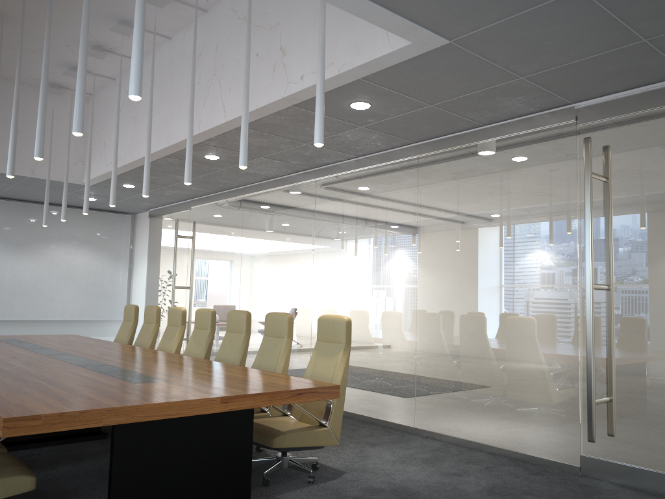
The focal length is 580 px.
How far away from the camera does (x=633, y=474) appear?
16.3ft

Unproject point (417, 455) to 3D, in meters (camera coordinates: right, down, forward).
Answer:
(0.87, 2.09, 5.86)

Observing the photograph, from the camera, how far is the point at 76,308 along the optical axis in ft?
41.9

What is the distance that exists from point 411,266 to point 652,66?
3336mm

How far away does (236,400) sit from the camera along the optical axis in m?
3.83

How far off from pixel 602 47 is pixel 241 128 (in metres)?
2.89

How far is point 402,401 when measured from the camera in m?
6.98

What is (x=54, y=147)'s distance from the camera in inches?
386

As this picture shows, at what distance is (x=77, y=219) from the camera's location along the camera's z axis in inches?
507

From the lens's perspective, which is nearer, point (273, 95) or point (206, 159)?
point (273, 95)

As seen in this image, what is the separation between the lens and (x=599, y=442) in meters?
5.22

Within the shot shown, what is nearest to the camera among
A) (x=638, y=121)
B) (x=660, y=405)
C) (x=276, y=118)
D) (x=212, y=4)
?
(x=660, y=405)

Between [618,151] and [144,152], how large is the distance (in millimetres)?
5989

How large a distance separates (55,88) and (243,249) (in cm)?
407

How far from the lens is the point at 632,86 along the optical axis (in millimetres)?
5101

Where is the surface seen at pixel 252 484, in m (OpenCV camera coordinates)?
(-0.66, 1.95, 4.79)

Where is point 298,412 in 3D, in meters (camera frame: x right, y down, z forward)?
(-0.32, 1.53, 5.42)

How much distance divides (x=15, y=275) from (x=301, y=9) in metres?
9.50

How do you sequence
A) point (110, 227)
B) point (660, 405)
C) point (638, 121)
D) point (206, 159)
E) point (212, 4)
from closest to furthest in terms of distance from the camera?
point (660, 405), point (638, 121), point (212, 4), point (206, 159), point (110, 227)

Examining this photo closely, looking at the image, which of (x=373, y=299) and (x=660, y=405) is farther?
(x=373, y=299)

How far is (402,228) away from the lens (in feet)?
23.6

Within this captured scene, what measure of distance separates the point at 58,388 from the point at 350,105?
144 inches

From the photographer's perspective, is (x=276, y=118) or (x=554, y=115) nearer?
(x=554, y=115)
